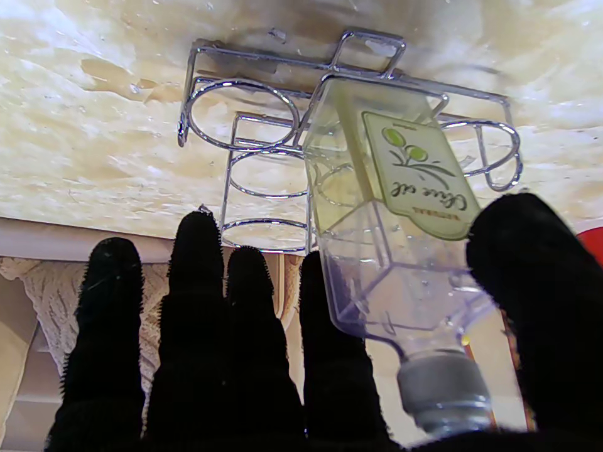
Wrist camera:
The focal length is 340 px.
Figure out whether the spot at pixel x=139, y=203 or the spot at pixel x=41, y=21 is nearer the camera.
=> the spot at pixel x=41, y=21
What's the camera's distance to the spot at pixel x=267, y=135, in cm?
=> approximately 22.7 cm
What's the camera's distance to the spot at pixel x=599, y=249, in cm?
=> approximately 33.7 cm
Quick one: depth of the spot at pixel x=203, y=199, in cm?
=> approximately 33.2 cm
